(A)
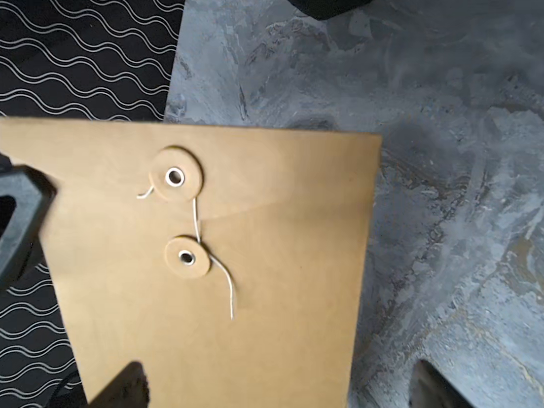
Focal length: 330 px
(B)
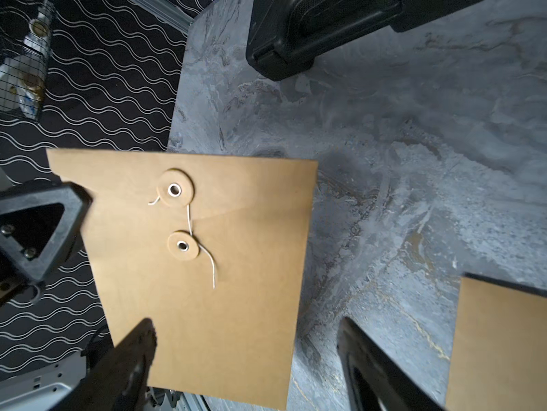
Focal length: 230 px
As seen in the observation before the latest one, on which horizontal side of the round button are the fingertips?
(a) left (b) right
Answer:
b
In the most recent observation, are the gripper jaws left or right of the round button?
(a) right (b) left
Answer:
a
